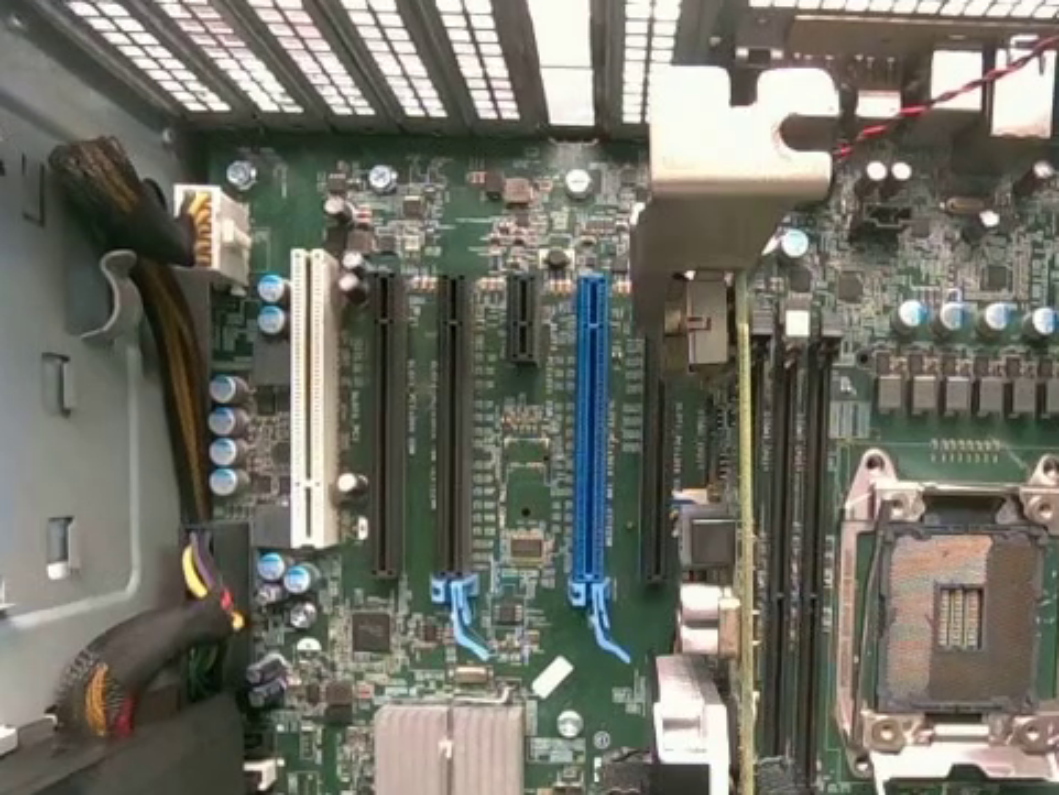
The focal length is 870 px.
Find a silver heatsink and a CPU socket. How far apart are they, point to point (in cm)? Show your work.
Silver heatsink: at (450, 771), depth ≈ 26.6 cm
CPU socket: at (967, 606), depth ≈ 27.1 cm
Offset in the image plane ≈ 16.9 cm
Depth offset = 27.1 − 26.6 = 0.5 cm
Distance = √(offset in the image plane² + depth offset²) = √(16.9² + 0.5²) = 16.9 cm
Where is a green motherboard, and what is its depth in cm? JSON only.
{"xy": [492, 542], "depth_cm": 26.7}
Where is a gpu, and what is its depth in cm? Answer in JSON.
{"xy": [705, 322], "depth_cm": 13.6}
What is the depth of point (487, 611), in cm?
26.8
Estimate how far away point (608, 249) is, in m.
0.263
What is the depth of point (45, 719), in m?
0.197
